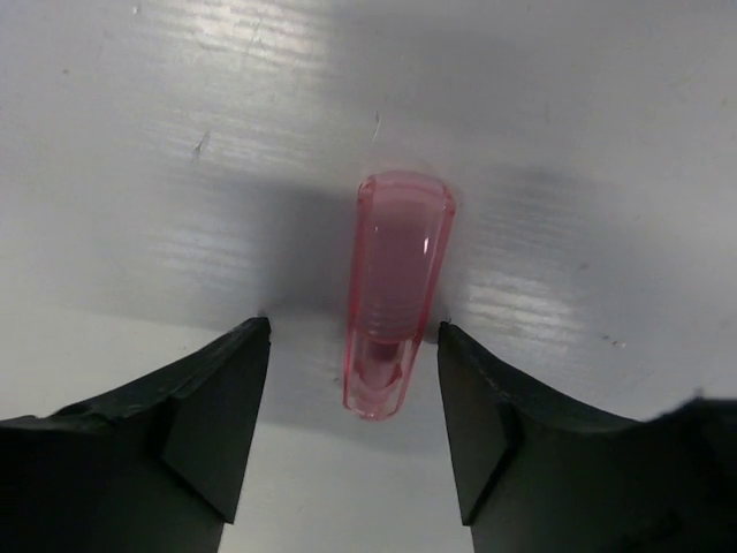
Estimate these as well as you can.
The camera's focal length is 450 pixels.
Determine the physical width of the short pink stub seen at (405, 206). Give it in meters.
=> 0.025
